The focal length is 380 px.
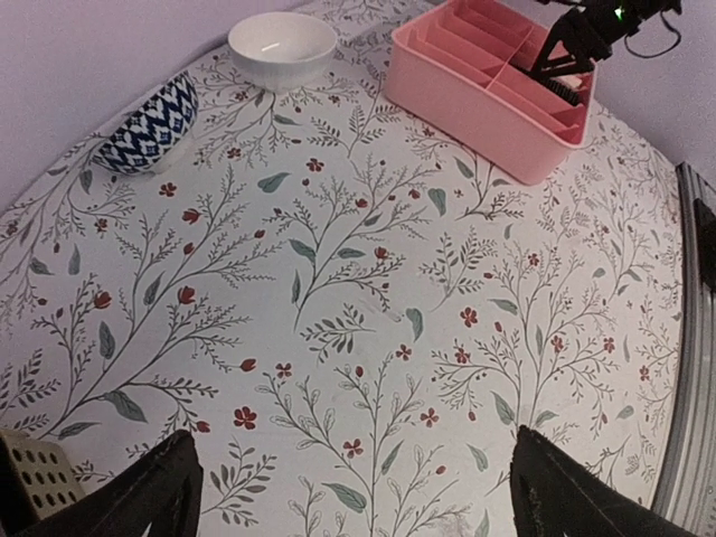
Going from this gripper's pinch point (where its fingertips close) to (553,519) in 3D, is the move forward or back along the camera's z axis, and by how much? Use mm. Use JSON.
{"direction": "back", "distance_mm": 21}

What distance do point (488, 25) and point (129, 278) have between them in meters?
0.566

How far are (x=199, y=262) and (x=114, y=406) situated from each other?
0.439ft

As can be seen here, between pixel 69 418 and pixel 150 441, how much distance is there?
7.0cm

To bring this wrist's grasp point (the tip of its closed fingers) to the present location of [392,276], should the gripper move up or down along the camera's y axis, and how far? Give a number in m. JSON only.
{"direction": "up", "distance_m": 0.040}

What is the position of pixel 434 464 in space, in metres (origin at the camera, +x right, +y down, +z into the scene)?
(0.059, 0.150, 0.252)

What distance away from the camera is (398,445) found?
0.256 m

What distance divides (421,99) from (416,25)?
10.1 cm

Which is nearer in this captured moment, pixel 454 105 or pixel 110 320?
pixel 110 320

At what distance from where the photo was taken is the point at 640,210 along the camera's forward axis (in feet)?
1.441

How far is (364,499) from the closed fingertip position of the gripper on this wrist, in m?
0.181

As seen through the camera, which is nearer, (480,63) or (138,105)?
(138,105)

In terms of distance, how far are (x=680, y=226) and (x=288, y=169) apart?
59.2cm

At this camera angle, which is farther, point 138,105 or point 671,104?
point 671,104

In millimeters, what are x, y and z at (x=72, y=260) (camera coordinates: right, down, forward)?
(-246, -3, 270)

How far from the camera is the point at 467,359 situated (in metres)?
0.296

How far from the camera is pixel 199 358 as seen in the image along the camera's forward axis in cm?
25.9

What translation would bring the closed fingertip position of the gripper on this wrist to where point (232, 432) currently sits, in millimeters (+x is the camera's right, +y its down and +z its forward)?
(-86, 67, 146)

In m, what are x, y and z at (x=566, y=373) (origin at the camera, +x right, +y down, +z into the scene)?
(0.195, 0.101, 0.304)

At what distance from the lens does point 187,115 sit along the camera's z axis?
0.910 ft

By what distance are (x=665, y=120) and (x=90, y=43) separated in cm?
89.1

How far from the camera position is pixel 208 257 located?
0.297 metres

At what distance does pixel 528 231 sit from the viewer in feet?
1.221

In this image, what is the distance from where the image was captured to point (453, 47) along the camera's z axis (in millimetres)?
420

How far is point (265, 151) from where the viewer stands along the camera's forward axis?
35.7cm

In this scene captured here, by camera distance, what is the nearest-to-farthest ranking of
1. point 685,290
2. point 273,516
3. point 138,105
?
1. point 273,516
2. point 138,105
3. point 685,290

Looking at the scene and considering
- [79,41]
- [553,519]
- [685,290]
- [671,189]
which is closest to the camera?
[553,519]
